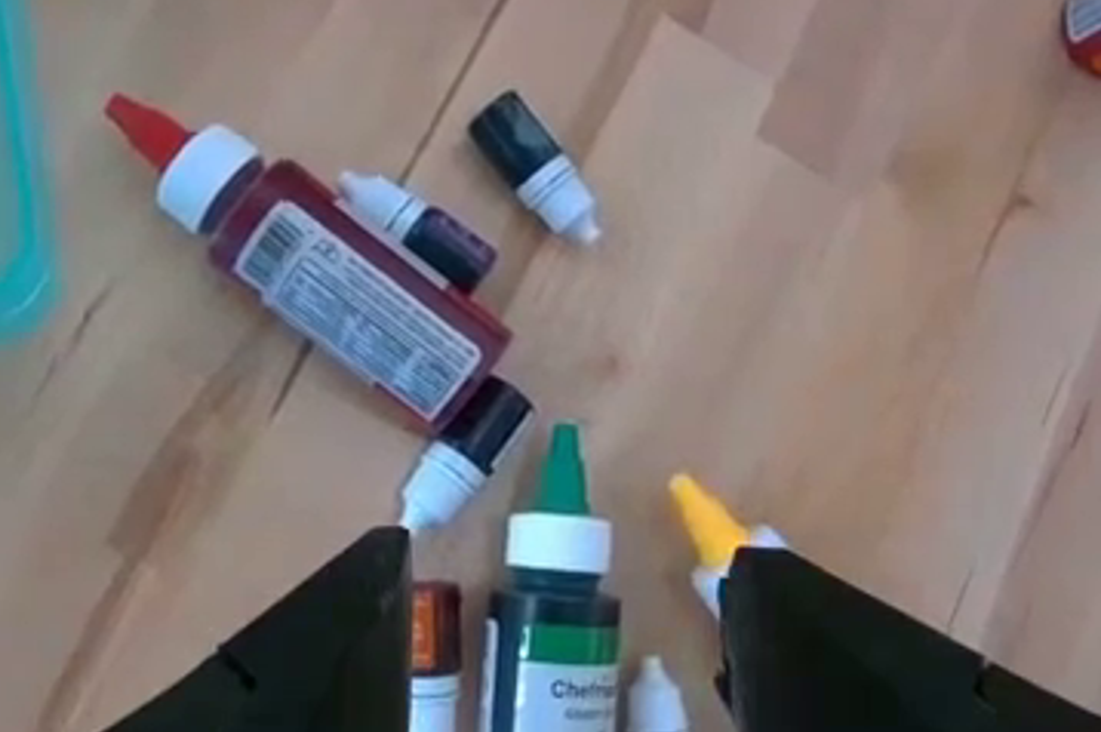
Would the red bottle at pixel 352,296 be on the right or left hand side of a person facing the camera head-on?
Right
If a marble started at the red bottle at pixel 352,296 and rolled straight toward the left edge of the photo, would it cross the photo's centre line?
No
